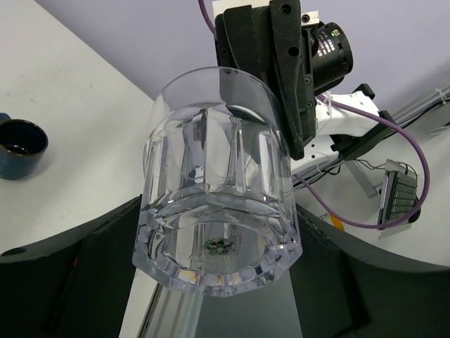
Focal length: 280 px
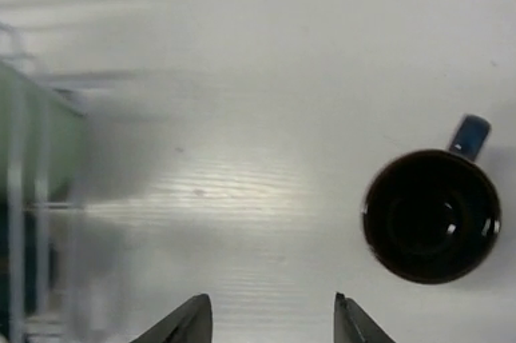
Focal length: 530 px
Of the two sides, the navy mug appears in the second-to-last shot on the left.
